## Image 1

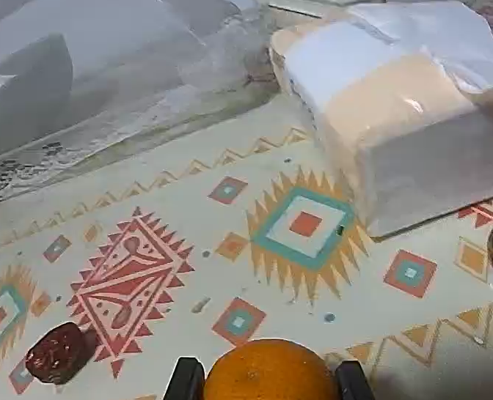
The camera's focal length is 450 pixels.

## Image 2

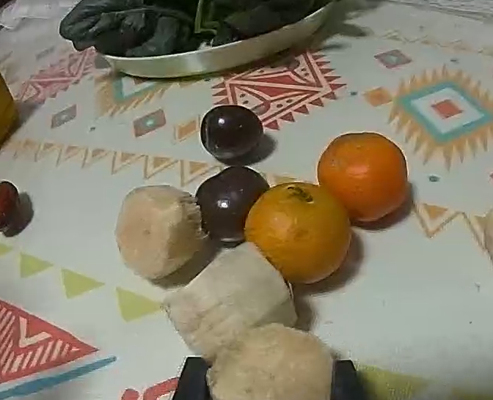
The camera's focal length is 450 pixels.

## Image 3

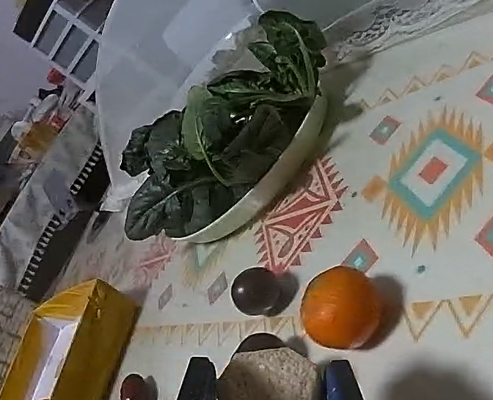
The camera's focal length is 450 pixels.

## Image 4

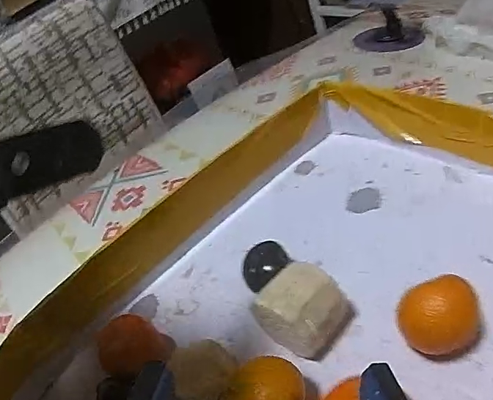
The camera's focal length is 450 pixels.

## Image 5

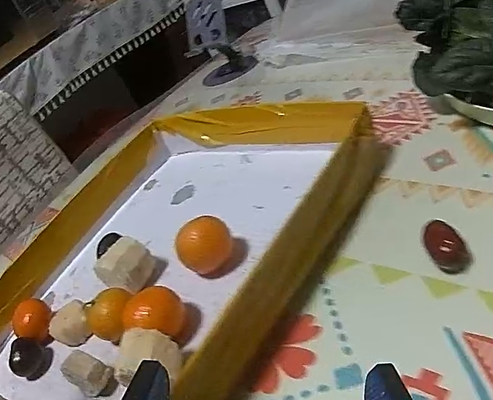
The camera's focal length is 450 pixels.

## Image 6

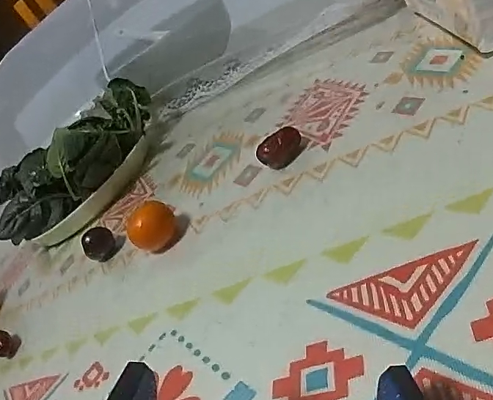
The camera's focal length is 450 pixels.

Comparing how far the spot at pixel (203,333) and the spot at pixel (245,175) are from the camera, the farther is the spot at pixel (245,175).
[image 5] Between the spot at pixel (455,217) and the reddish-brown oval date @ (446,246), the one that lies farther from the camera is the spot at pixel (455,217).
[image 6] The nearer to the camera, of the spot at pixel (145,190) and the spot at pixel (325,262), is the spot at pixel (325,262).
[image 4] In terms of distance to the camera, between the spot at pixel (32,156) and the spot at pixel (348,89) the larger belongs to the spot at pixel (348,89).
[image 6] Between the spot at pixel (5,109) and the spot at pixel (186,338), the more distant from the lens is the spot at pixel (5,109).
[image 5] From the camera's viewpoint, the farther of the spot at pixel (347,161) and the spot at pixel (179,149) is the spot at pixel (179,149).
